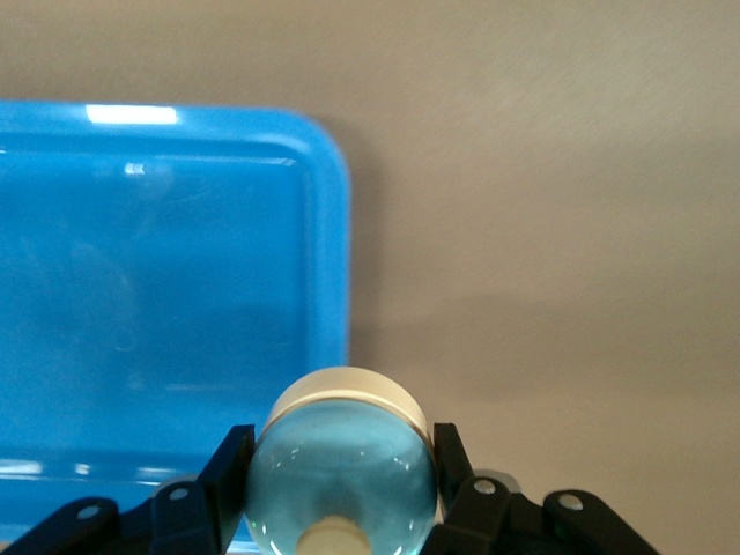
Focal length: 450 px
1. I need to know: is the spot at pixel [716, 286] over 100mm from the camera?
yes
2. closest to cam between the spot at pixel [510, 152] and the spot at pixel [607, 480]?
the spot at pixel [510, 152]
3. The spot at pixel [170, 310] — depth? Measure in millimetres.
260mm
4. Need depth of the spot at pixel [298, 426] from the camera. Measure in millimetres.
130mm
